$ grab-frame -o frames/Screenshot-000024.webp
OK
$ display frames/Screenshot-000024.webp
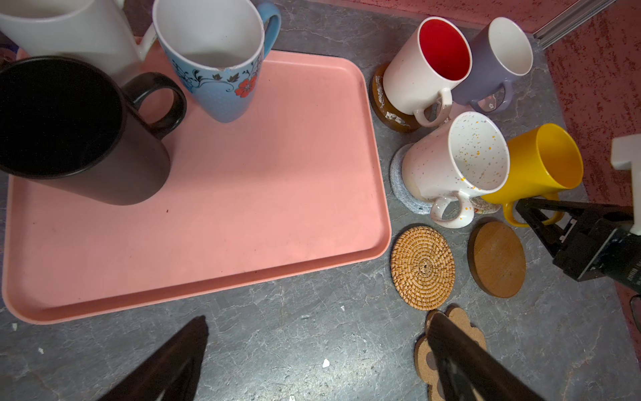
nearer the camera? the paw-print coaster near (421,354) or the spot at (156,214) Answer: the spot at (156,214)
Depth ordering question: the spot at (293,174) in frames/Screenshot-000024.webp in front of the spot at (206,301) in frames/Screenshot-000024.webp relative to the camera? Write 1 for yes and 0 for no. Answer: 0
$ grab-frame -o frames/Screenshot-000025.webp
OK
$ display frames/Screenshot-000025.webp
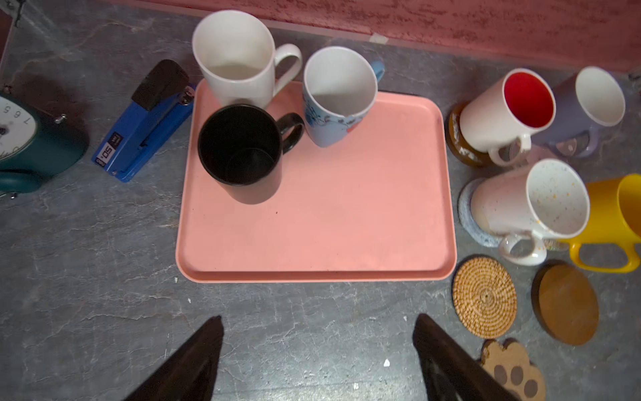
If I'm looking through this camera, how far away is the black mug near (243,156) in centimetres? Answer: 31.1 cm
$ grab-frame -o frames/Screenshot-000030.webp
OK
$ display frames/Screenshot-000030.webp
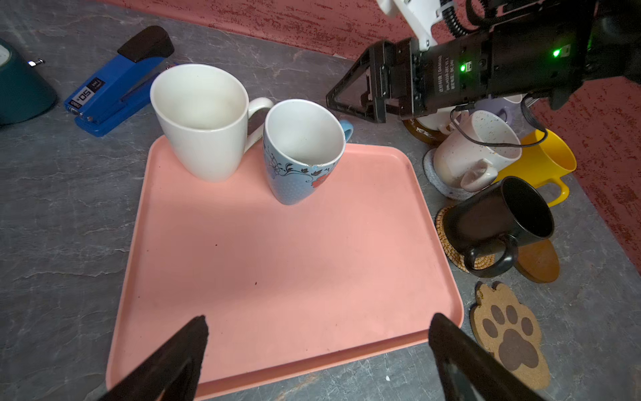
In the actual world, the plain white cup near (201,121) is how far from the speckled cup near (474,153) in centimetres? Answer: 37.4 cm
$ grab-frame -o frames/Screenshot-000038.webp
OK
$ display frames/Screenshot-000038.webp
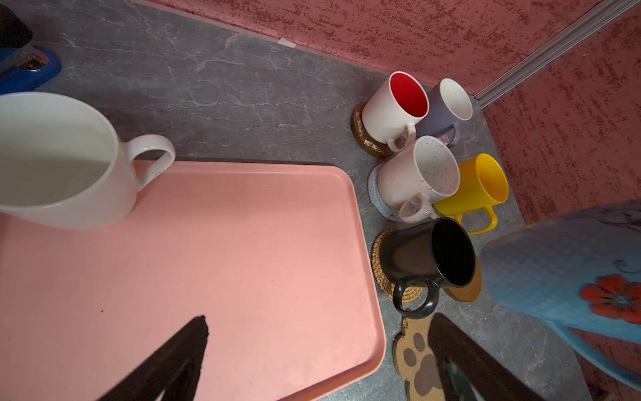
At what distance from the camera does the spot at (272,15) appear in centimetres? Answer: 39.8 cm
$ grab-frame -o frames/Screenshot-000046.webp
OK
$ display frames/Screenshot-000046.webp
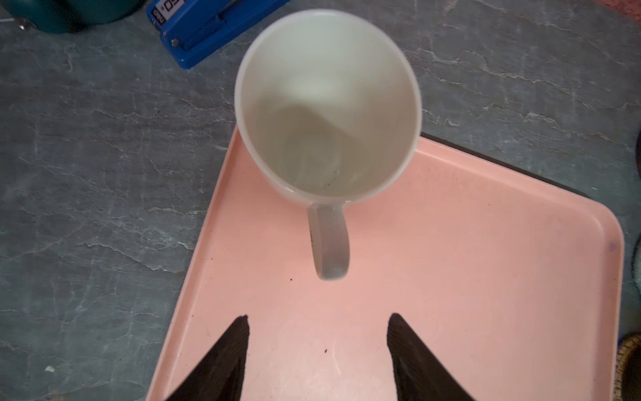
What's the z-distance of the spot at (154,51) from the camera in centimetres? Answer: 19.4 cm
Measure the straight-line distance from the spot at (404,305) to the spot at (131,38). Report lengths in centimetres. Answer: 31.8 cm
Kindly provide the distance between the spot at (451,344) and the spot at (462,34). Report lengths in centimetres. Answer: 28.8 cm
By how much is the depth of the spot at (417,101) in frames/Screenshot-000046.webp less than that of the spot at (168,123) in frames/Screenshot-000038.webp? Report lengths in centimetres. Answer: 18.4 cm
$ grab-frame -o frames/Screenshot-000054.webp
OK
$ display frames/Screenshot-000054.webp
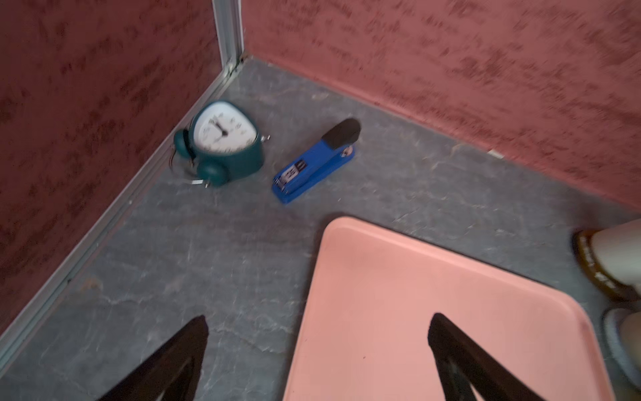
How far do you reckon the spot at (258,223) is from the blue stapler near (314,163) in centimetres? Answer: 10.2 cm
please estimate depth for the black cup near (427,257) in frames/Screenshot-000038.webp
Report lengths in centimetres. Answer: 27.2 cm
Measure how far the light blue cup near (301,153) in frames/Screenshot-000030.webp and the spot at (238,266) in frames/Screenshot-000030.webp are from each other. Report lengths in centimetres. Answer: 14.3 cm
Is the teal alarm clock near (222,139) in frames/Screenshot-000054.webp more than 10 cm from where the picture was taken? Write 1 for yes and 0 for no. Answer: 1
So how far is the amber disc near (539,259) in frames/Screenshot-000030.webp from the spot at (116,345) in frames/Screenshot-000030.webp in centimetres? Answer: 57.8 cm
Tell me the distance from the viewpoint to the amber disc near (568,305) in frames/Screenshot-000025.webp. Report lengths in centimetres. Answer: 34.8 cm
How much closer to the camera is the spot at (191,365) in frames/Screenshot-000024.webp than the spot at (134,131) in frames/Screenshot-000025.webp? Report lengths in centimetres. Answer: 18.0 cm
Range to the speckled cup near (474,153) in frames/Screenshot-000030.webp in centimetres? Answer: 33.2 cm
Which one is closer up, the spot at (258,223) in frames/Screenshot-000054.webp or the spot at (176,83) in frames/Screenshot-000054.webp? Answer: the spot at (258,223) in frames/Screenshot-000054.webp
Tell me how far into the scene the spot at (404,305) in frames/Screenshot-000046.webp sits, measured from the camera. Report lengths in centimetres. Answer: 19.7 cm
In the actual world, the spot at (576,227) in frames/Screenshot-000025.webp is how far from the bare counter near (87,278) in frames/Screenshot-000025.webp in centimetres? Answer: 58.3 cm
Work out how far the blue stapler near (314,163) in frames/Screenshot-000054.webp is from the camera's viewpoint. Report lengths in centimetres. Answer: 29.6 cm
